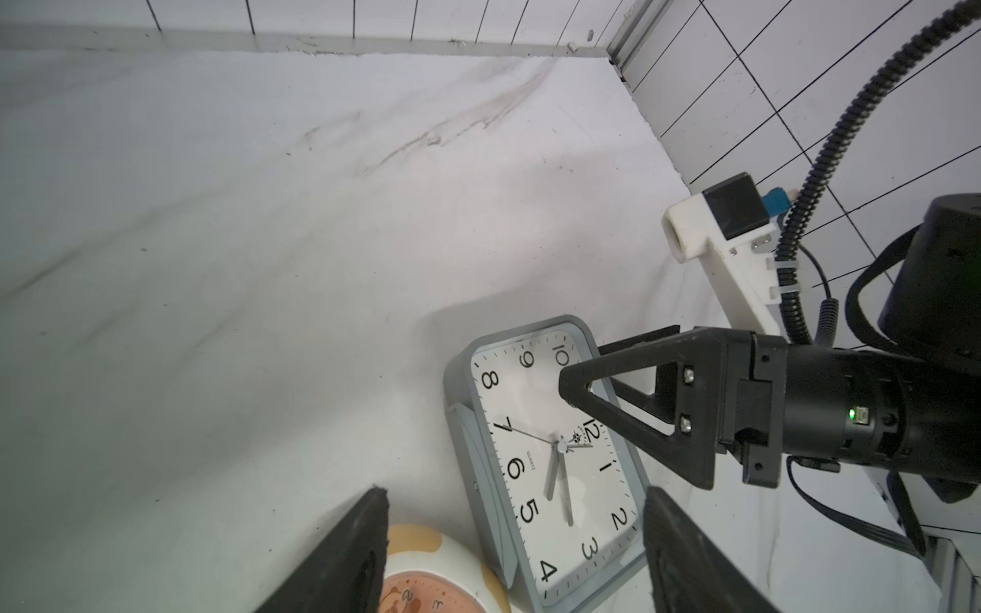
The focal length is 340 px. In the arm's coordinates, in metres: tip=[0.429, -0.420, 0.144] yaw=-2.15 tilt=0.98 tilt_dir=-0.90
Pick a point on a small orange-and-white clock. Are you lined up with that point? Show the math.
Small orange-and-white clock: pixel (425, 579)
Going straight down, the gripper lands at: (418, 492)
Gap right in the picture ≈ -0.001 m
Gap up in the picture ≈ -0.032 m
Picture right, in the arm's axes = (cos(yaw), sin(yaw)) = (cos(-2.15), sin(-2.15)) = (-0.547, -0.837)
Picture up, in the arm's axes = (-sin(yaw), cos(yaw)) = (0.837, -0.547)
Move = gap right × picture right + gap up × picture up = -0.001 × (-0.547, -0.837) + (-0.032) × (0.837, -0.547) = (-0.026, 0.018) m
Target = tip + move = (0.429, -0.420) + (-0.026, 0.018) = (0.403, -0.402) m
Distance to move = √((-0.026)² + 0.018²) = 0.032 m
Lined up (within 0.02 m)? 0.032 ≥ 0.02, so no
